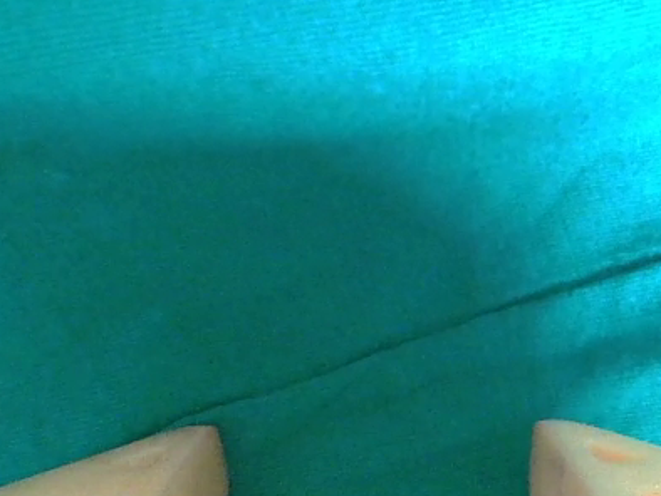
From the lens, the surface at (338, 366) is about 9.6 cm away.
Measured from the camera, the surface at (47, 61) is 8.4 cm away.
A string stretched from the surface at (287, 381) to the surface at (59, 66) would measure 5.2 cm.
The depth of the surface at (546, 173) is 9.4 cm.
